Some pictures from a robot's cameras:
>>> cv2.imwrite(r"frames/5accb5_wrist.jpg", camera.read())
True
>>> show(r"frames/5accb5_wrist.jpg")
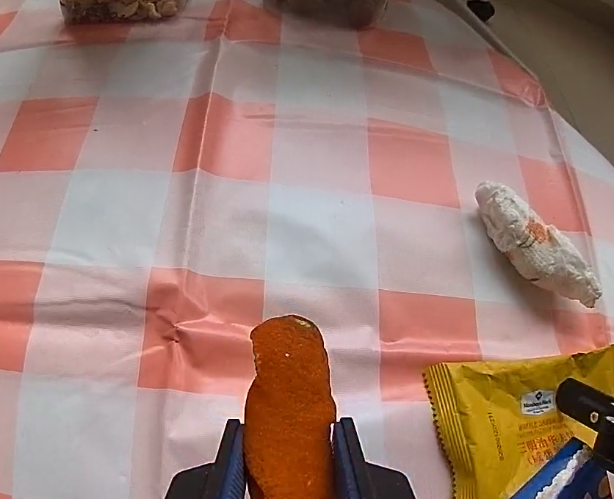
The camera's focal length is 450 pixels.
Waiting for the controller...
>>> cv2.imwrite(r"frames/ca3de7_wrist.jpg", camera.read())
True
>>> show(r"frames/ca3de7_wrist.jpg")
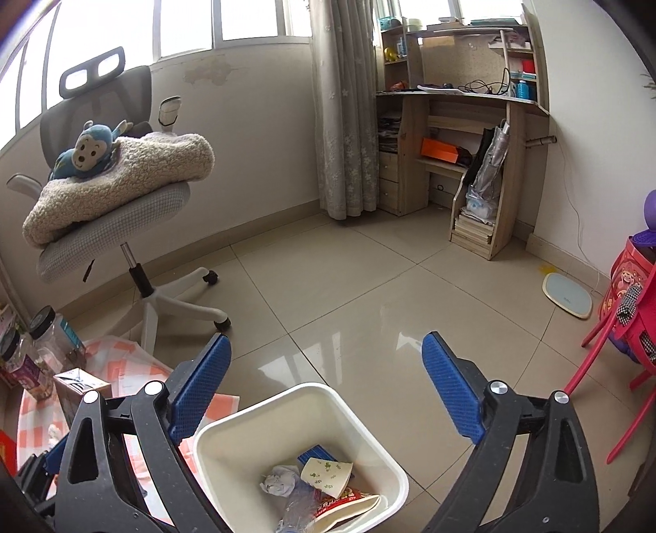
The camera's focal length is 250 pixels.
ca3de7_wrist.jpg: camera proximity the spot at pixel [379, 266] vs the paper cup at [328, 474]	paper cup at [328, 474]
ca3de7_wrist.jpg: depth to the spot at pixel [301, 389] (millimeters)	328
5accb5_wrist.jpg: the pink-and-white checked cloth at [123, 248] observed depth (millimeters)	207
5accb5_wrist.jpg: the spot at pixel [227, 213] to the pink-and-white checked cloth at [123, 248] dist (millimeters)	54
